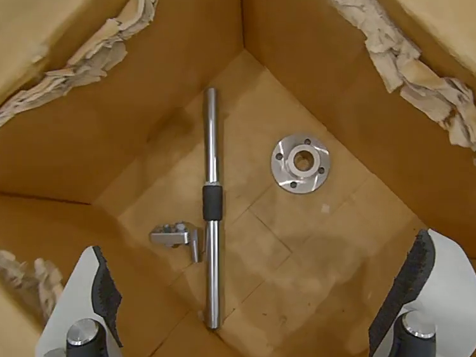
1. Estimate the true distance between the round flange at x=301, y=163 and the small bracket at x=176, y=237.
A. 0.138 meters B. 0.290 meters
A
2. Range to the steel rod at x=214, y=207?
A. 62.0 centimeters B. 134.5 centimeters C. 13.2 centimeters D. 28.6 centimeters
D
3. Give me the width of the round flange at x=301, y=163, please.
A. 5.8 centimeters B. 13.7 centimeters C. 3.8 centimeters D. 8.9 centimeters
A
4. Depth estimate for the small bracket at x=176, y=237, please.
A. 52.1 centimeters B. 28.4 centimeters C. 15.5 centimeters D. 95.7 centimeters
B
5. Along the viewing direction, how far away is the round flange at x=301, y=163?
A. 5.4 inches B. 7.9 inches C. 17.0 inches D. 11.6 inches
D
